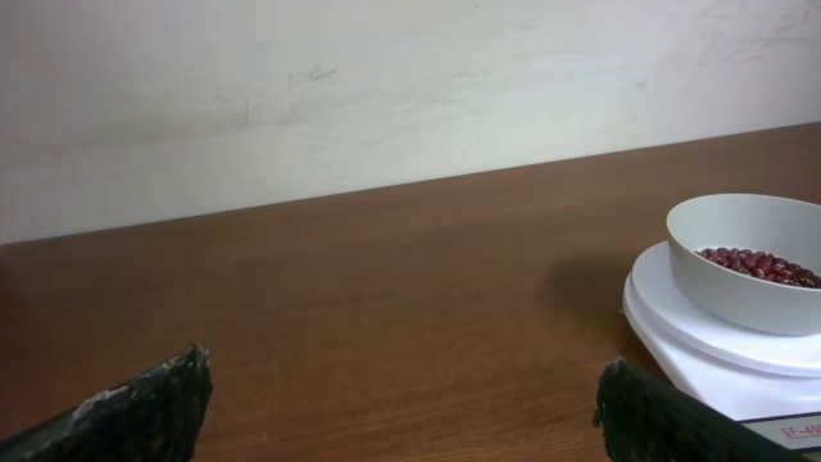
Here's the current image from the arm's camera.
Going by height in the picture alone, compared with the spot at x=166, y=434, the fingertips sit higher.
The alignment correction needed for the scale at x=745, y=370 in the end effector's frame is 20.8 centimeters right and 11.7 centimeters down.
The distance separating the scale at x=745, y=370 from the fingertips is 26.8 centimeters.
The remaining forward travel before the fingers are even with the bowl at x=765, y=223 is 21.5 centimeters.
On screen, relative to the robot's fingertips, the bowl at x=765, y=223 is higher.
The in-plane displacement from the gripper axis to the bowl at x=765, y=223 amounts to 27.0 centimeters right and 6.1 centimeters down.
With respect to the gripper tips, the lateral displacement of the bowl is 27.0 centimeters right.
